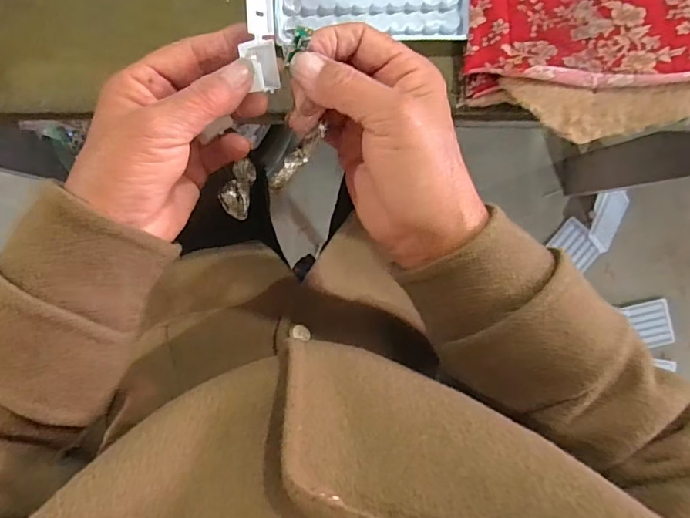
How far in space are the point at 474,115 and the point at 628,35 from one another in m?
0.10

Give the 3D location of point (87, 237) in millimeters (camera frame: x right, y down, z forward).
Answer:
(-121, -10, 213)

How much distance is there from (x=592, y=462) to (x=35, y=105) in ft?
1.30

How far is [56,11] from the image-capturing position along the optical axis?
11.75 inches

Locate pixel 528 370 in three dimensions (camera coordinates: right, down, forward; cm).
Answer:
(9.2, 5.7, 26.7)

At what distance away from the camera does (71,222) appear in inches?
8.27

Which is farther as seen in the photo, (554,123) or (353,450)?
(554,123)

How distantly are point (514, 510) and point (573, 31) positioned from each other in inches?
11.22

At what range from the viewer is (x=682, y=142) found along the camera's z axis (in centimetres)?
73.2

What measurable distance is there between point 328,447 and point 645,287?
115.5cm

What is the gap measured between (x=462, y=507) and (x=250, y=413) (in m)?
0.10

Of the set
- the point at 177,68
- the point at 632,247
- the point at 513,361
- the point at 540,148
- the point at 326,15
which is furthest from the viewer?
the point at 632,247

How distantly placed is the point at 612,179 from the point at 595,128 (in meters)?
0.66

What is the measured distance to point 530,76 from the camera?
0.31m

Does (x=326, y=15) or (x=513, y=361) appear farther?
(x=326, y=15)

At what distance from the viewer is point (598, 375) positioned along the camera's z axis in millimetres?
257

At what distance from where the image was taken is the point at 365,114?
0.23 meters

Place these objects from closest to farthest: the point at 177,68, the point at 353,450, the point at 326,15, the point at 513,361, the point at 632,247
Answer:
the point at 353,450 < the point at 177,68 < the point at 513,361 < the point at 326,15 < the point at 632,247

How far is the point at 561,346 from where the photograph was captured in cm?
25.6

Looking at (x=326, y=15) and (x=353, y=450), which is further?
(x=326, y=15)

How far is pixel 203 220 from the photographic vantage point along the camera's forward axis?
0.79m

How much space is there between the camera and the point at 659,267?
114.3 centimetres

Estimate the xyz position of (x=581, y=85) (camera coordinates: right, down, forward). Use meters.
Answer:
(0.143, -0.108, 0.318)
